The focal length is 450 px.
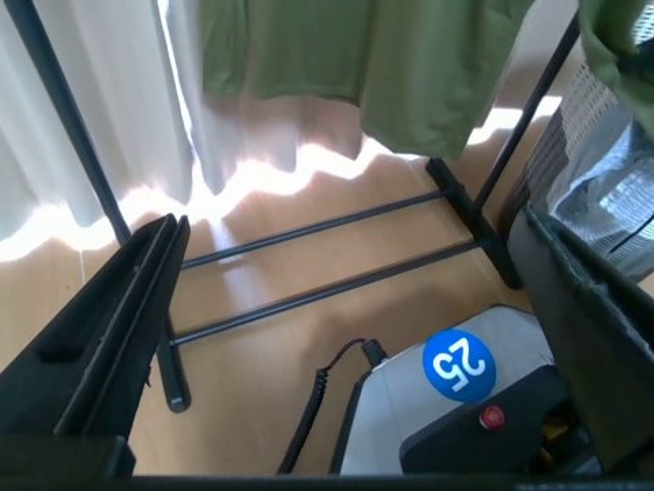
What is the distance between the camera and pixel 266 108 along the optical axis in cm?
88.6

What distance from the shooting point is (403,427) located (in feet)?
1.808

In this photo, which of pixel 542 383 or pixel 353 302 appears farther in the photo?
pixel 353 302

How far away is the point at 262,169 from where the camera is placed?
1002 mm

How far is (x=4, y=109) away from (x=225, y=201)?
0.455 meters

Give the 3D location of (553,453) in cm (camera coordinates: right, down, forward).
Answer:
(28.6, 26.4, 56.9)

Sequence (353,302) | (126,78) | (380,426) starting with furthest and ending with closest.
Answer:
(353,302)
(126,78)
(380,426)

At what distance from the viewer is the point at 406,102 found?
55.6 cm

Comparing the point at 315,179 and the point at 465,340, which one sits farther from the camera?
the point at 315,179

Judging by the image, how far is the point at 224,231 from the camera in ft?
3.392

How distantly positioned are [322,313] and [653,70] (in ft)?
2.197

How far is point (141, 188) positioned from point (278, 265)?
0.336m

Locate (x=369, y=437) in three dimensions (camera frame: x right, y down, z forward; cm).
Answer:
(5.0, 23.5, 54.4)

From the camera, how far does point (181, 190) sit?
38.75 inches

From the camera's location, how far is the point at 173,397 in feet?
2.507

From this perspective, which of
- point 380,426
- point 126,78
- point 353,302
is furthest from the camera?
point 353,302

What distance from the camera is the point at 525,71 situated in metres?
1.031

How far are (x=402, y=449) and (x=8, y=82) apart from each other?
2.591 ft

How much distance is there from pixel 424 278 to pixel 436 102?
52.8cm

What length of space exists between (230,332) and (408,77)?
23.41 inches

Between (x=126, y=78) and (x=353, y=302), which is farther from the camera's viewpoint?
(x=353, y=302)

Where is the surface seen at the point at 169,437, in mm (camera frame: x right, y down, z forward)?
(-278, 334, 760)

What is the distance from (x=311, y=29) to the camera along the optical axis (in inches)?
23.25
